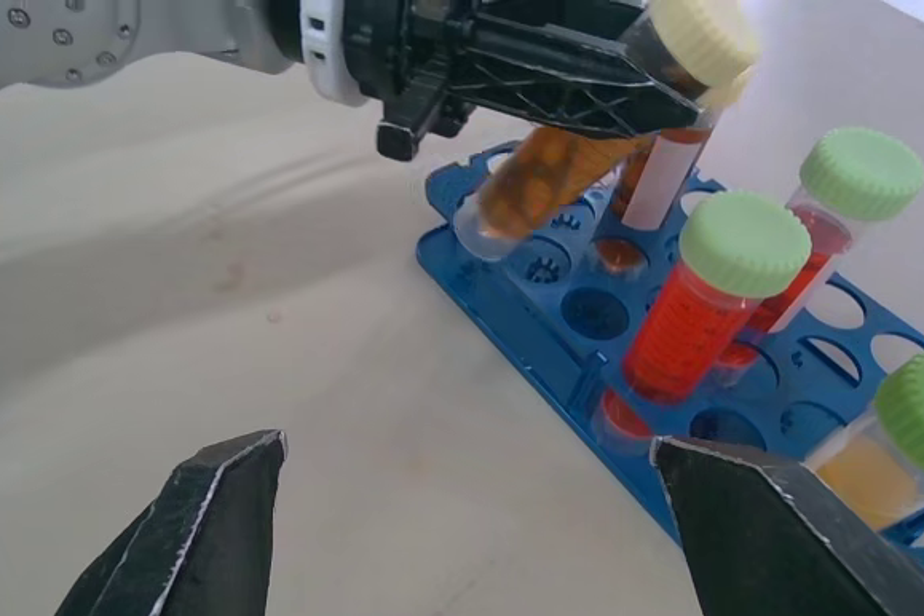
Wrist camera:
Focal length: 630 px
[INFO] the green cap at x=744, y=243 width: 3.4 cm
[INFO] the blue rack at x=564, y=318 to the green cap at x=744, y=243 straight line: 8.8 cm
[INFO] sensor-to-green cap at x=744, y=243 distance: 17.7 cm
